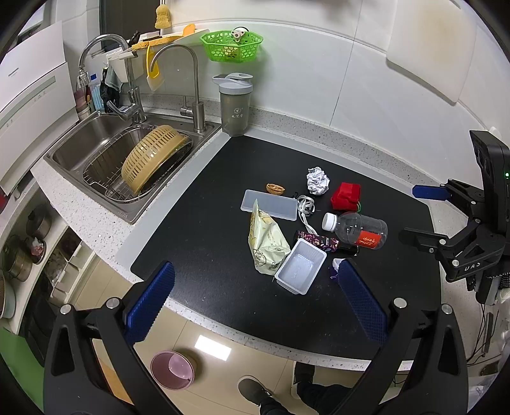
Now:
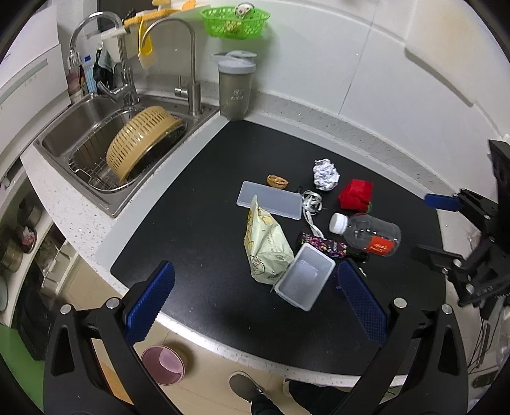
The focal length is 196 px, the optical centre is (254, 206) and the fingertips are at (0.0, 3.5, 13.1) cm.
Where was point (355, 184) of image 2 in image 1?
[344, 187]
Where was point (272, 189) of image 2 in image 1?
[271, 196]
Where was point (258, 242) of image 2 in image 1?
[260, 238]
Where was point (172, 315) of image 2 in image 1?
[187, 305]
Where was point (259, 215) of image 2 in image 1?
[259, 216]
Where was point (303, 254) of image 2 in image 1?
[298, 247]
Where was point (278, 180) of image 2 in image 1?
[275, 188]
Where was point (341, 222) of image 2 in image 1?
[331, 220]
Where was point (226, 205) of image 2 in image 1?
[231, 210]
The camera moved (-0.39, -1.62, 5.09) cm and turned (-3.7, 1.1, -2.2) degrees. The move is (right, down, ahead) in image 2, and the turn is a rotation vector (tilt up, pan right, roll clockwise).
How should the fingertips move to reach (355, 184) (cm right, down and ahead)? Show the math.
Match in image 1: (344, 187)
Lens distortion: too large to triangulate
Depth by eye ≈ 31.0 cm
Right of the camera ≈ 17.7 cm
Down from the camera ≈ -3.8 cm
From the fingertips = (right, down, depth) − fingertips = (17.7, -3.8, 31.0) − (0.0, 3.5, 13.1) = (17.7, -7.3, 17.9) cm
Would closing now pinch that exact spot? no
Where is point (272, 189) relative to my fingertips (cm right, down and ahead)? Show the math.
Match in image 1: (271, 196)
Lens distortion: small
With the camera's turn undone = (271, 196) rotated by (3.7, -1.1, 2.2) degrees = (268, 184)
Disparity in y = 184 − 189 = -5 px, too small to triangulate
Depth by eye ≈ 33.4 cm
Right of the camera = (x − centre x) × depth ÷ focal length = (272 − 254) × 33.4 ÷ 196 = 3.1 cm
Down from the camera = (y − centre y) × depth ÷ focal length = (189 − 206) × 33.4 ÷ 196 = -2.9 cm
From the fingertips = (right, down, depth) − fingertips = (3.1, -2.9, 33.4) − (0.0, 3.5, 13.1) = (3.1, -6.4, 20.3) cm
Would closing now pinch that exact spot? no
